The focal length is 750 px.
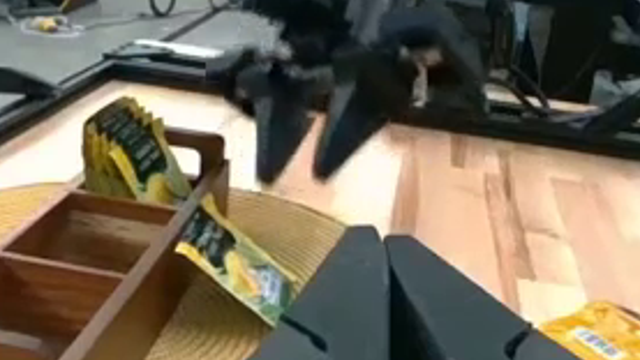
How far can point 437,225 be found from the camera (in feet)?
1.790

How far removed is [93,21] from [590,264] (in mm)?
3556

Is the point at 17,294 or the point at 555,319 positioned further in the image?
the point at 555,319

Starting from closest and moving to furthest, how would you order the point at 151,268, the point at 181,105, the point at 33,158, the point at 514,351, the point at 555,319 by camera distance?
the point at 514,351
the point at 151,268
the point at 555,319
the point at 33,158
the point at 181,105

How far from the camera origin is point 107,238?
421mm

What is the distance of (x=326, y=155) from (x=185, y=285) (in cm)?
10.6

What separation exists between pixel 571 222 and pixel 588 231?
0.014 m

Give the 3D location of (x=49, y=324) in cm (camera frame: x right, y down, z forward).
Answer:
(-13.0, 6.9, 36.4)

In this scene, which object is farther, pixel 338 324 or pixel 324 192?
pixel 324 192

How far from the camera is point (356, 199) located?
567 millimetres

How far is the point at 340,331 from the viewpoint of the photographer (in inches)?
2.94

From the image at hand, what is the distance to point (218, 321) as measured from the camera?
399 millimetres

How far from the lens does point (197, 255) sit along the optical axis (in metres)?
0.387

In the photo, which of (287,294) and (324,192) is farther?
(324,192)

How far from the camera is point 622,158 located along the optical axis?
0.697 metres

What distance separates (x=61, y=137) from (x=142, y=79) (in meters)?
0.164

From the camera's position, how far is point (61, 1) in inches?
149.75

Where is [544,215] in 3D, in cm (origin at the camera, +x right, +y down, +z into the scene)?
(17.1, 2.7, 57.5)

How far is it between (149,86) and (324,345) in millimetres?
708

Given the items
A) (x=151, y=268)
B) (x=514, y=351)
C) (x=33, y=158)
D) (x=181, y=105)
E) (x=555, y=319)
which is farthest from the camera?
(x=181, y=105)

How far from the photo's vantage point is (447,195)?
59.0cm

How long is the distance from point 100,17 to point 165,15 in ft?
1.072

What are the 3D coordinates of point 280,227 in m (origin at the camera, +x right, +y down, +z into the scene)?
(-0.027, 0.032, 0.518)
